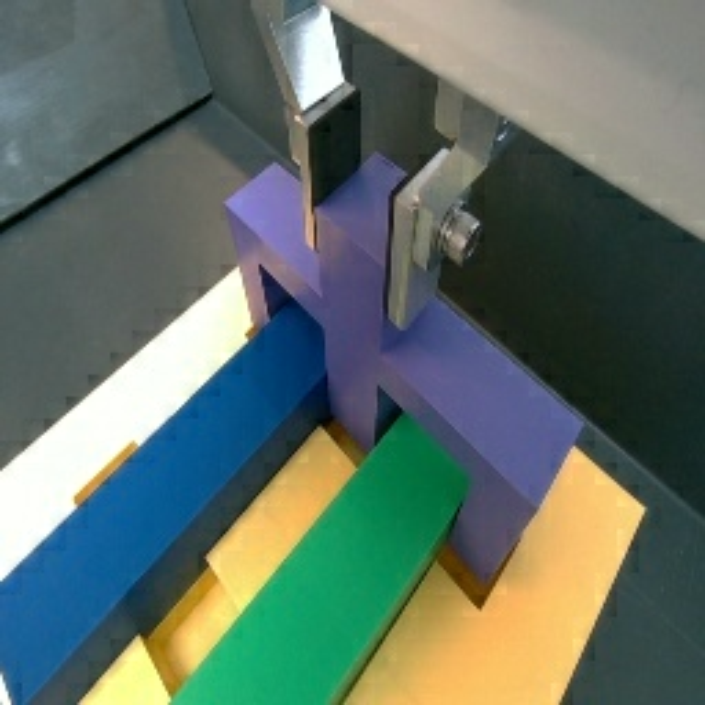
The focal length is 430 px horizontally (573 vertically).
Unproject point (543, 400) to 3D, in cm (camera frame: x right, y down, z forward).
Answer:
(7.0, 1.3, 15.0)

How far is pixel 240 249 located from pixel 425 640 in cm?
15.4

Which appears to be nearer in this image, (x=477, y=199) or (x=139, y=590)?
(x=139, y=590)

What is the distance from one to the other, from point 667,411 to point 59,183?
482 millimetres

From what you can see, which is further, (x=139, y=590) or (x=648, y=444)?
(x=648, y=444)

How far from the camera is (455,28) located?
0.234ft

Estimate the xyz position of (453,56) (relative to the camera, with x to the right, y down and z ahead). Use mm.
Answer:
(19, -39, 74)

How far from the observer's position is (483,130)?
0.10 metres

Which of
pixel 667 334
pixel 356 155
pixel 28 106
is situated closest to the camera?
pixel 356 155

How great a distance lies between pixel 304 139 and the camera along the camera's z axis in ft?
0.43

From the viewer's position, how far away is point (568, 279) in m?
0.25

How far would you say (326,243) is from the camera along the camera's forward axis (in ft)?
0.49

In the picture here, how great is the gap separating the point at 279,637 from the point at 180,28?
1.479 feet

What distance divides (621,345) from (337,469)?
0.568 feet

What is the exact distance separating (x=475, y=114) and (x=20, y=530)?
226 millimetres

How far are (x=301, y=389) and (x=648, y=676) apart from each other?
20.1 centimetres

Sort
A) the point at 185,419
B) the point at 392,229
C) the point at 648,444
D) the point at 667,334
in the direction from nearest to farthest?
the point at 392,229 → the point at 185,419 → the point at 667,334 → the point at 648,444

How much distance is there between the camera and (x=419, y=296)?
136 mm

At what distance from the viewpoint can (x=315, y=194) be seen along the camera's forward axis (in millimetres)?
143

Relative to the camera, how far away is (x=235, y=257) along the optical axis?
0.35 m

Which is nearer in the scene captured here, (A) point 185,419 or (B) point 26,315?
(A) point 185,419

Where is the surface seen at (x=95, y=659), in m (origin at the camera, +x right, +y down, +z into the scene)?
(-0.094, 0.087, 0.160)

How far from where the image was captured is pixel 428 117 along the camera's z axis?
0.28 m
